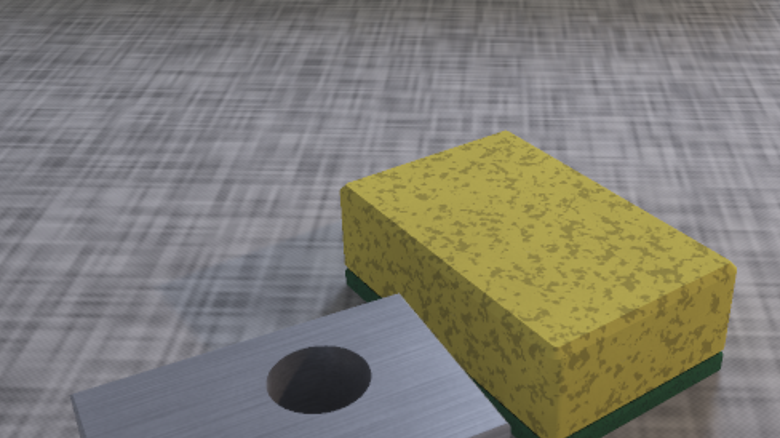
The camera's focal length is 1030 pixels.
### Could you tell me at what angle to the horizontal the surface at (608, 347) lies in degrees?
approx. 90 deg

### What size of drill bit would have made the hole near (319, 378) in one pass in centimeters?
approx. 1.9 centimetres

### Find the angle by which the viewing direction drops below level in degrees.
approx. 31 deg

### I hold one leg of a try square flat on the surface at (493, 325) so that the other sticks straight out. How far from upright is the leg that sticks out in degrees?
approx. 89 deg

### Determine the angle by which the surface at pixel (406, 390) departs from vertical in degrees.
approx. 90 deg

